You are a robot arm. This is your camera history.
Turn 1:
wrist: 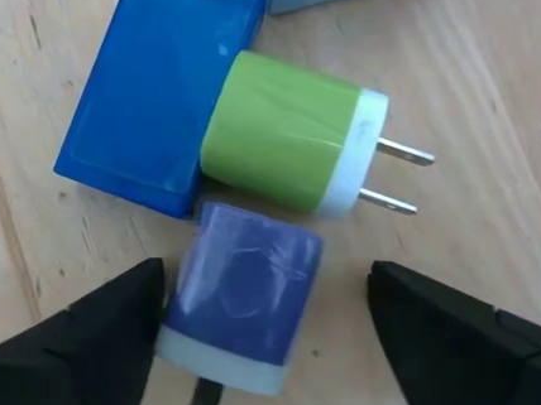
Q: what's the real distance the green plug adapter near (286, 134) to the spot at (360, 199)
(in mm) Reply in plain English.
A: Straight-line distance, the green plug adapter near (286, 134) to the spot at (360, 199): 38 mm.
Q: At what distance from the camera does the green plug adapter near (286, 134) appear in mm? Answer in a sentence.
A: Looking through the camera, the green plug adapter near (286, 134) is about 88 mm away.
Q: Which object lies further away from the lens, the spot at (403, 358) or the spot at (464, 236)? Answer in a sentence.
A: Of the spot at (403, 358) and the spot at (464, 236), the one farther from the camera is the spot at (464, 236).
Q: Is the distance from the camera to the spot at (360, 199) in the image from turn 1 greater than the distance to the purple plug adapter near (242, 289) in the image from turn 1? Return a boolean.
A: true
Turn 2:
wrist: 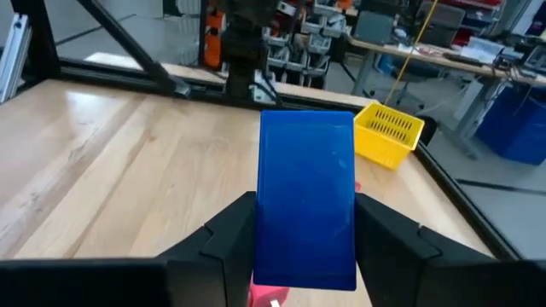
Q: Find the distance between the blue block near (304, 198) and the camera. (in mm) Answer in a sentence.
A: The camera sees the blue block near (304, 198) at a depth of 95 mm.
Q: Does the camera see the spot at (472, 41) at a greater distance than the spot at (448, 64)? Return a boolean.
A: true
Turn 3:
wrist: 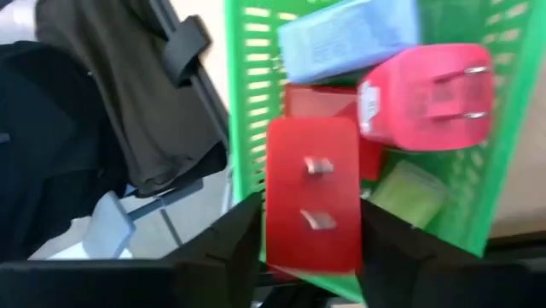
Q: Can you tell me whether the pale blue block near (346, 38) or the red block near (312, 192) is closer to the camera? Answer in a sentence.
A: Of the pale blue block near (346, 38) and the red block near (312, 192), the lower depth value goes to the red block.
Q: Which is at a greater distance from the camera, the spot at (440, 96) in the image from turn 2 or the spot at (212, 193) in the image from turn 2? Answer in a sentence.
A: Between the spot at (440, 96) in the image from turn 2 and the spot at (212, 193) in the image from turn 2, the more distant from the lens is the spot at (440, 96) in the image from turn 2.
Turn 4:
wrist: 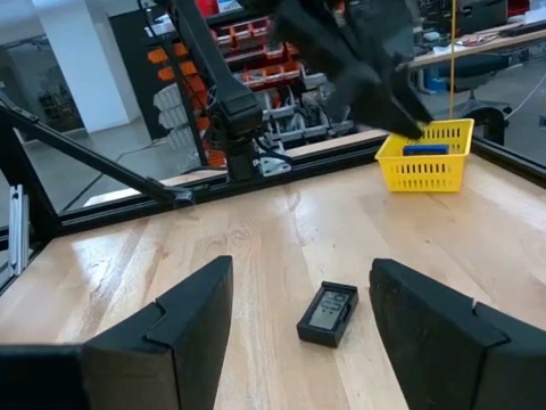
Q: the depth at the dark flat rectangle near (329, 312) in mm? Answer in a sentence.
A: The distance from the camera to the dark flat rectangle near (329, 312) is 318 mm.
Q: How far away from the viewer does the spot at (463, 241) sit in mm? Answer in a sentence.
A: The distance between the lens and the spot at (463, 241) is 389 mm.
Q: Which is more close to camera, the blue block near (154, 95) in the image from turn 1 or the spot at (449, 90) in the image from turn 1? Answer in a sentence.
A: Between the blue block near (154, 95) in the image from turn 1 and the spot at (449, 90) in the image from turn 1, the one more in the foreground is the blue block near (154, 95) in the image from turn 1.
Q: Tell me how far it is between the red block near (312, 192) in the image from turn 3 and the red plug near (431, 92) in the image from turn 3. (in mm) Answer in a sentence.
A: distance from the red block near (312, 192) in the image from turn 3 to the red plug near (431, 92) in the image from turn 3 is roughly 51 mm
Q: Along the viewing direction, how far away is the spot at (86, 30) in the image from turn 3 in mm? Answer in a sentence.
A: The estimated depth of the spot at (86, 30) in the image from turn 3 from the camera is 414 mm.
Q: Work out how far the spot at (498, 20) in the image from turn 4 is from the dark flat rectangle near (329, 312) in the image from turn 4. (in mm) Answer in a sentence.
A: The real-world distance between the spot at (498, 20) in the image from turn 4 and the dark flat rectangle near (329, 312) in the image from turn 4 is approximately 3132 mm.
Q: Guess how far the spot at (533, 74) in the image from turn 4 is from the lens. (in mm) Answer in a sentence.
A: Measured from the camera, the spot at (533, 74) in the image from turn 4 is 3641 mm away.
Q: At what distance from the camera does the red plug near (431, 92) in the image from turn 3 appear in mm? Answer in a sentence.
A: Seen from the camera, the red plug near (431, 92) in the image from turn 3 lies at a depth of 90 mm.
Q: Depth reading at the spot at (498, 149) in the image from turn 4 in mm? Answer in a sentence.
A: The distance from the camera to the spot at (498, 149) in the image from turn 4 comes out to 539 mm.
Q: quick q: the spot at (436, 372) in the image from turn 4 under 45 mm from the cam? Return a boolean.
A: false
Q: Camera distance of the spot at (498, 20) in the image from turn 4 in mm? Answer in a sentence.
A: The spot at (498, 20) in the image from turn 4 appears at a camera distance of 2645 mm.
